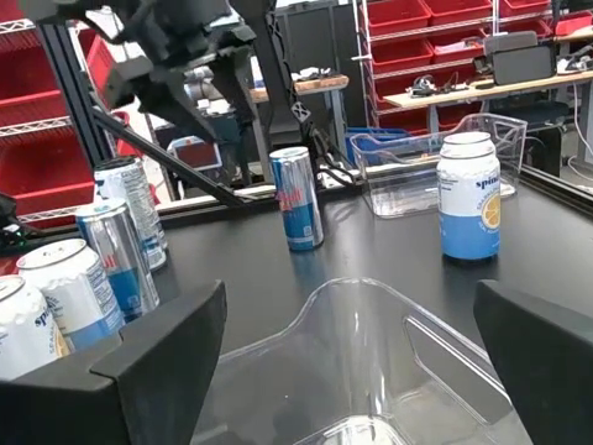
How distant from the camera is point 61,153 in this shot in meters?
1.604

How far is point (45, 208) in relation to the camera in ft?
4.753

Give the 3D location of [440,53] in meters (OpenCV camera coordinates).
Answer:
(1.105, -1.292, 3.018)

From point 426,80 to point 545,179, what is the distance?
2.261m

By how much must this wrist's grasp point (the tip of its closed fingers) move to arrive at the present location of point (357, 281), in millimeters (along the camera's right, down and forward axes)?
(56, 49, 351)

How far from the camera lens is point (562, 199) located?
0.557 m

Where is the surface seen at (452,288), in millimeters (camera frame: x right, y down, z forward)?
(164, 69, 413)

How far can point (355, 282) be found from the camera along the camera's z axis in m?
0.458

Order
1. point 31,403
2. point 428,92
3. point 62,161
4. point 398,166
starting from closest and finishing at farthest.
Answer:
point 31,403 < point 398,166 < point 62,161 < point 428,92

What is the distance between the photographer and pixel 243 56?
0.454 meters

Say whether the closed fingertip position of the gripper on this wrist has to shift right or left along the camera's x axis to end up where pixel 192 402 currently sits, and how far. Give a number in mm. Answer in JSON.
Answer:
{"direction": "left", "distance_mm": 37}

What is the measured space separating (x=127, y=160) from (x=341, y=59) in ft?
9.566

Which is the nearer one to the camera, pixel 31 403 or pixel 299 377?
pixel 31 403

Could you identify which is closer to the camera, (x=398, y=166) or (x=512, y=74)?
(x=398, y=166)

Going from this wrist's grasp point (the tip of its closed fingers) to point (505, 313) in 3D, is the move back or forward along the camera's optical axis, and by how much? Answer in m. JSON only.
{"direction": "back", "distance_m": 0.019}

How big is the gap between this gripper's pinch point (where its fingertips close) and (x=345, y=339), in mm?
275

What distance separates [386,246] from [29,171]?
163.0cm

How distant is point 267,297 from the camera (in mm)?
466

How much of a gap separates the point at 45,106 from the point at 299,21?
86.76 inches

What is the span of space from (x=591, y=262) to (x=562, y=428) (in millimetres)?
429

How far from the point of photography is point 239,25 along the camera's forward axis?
46.4 centimetres

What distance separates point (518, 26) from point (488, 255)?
3513 millimetres

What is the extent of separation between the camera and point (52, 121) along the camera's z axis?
1495 mm

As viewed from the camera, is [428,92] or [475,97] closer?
[475,97]

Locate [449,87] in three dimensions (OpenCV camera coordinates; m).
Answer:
(1.024, -0.906, 2.638)

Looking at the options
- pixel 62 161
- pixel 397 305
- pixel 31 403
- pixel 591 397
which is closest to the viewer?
pixel 31 403

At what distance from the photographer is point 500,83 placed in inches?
91.41
